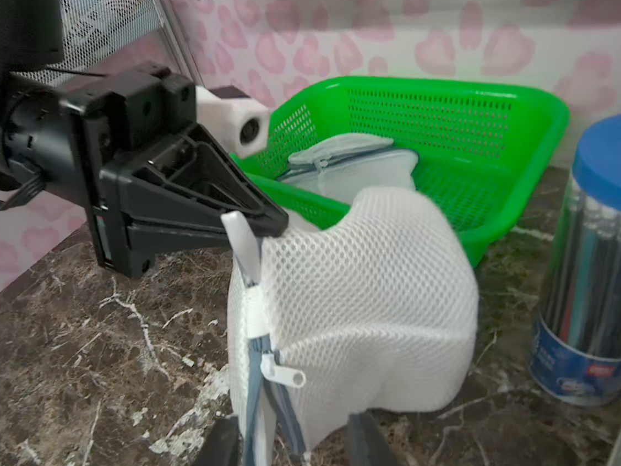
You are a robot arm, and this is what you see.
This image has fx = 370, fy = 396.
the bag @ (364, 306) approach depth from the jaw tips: 8.7 cm.
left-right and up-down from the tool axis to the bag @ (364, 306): Right: 3.7 cm; down: 2.8 cm.
